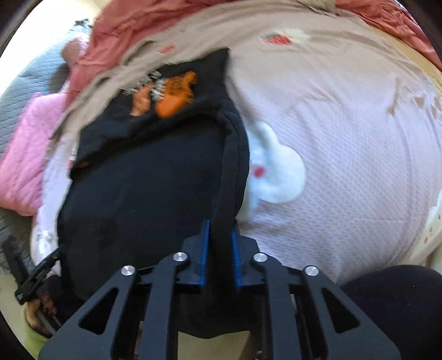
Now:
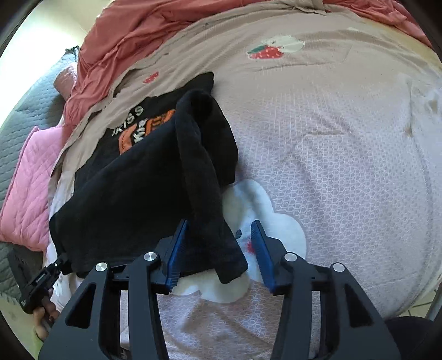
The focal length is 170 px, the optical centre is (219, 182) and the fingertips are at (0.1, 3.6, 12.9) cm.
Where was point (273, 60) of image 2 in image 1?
[283, 46]
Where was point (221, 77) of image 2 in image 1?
[236, 53]
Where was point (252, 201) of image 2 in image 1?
[260, 136]
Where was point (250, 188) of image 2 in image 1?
[258, 127]
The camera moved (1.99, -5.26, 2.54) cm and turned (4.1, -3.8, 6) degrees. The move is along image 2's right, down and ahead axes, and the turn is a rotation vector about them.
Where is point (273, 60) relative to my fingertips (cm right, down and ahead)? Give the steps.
Same point in image 1: (283, 46)
Lens distortion: too large to triangulate
Estimated depth ~ 19.1 cm
Right of the camera ~ 7.9 cm
Down from the camera ~ -17.7 cm
From the fingertips = (right, down, depth) - fingertips = (7.9, -17.7, 19.1) - (0.1, 3.6, 12.9) = (7.8, -21.3, 6.2) cm
Would the fingertips close on that exact spot? no
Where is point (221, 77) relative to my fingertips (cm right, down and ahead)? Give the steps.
Same point in image 1: (236, 53)
Lens distortion: large, but it has little effect on this depth
With the camera's turn undone = (236, 53) rotated by (-4.1, 3.8, -6) degrees = (234, 69)
Shift in x = 234 - 221 = 13 px
Pixels from centre = 234 - 219 = 15 px
Depth = (focal length * move right - pixels from centre * move ahead) / shift = (170 * 1.99 - 15 * 2.54) / 13 = (338.3 - 38.1) / 13 = 300.2 / 13 = 23.1 cm
Right of the camera ~ 0.3 cm
Down from the camera ~ -16.5 cm
From the fingertips = (right, down, depth) - fingertips = (0.3, -16.5, 23.1) - (0.1, 3.6, 12.9) = (0.2, -20.1, 10.2) cm
Would the fingertips close on that exact spot? no
